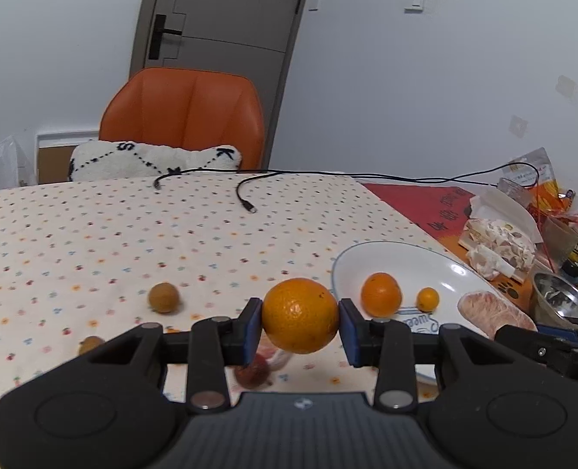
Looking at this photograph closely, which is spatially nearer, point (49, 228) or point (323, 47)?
point (49, 228)

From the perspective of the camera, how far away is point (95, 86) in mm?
1247

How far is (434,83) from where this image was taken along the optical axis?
0.938m

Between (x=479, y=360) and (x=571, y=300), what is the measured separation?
456 mm

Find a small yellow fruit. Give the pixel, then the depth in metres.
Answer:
(427, 299), 0.305 metres

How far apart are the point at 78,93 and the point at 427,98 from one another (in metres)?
1.552

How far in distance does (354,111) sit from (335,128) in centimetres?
13.5

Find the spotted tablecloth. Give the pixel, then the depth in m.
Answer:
[90,235], 0.318 m

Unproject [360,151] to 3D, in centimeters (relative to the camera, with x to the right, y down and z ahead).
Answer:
(29.6, -34.7, 129.6)

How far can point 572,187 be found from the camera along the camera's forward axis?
59.3cm

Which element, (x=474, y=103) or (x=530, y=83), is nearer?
(x=530, y=83)

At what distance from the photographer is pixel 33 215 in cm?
31.8

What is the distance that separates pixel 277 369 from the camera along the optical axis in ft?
0.751

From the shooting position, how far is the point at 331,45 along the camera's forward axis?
1367mm

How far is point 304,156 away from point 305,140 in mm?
82

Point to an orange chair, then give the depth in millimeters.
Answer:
[184,110], 854 millimeters

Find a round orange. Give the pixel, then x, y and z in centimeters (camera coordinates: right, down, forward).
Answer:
(300,315), at (0.5, 3.4, 13.2)

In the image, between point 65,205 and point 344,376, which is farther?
point 65,205

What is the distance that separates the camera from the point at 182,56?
4.541 feet

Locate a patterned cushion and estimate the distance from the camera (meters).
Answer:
(154,159), 0.765 meters

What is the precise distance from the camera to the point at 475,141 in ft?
2.773

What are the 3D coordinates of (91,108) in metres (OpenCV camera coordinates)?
(-0.991, -0.616, 1.292)
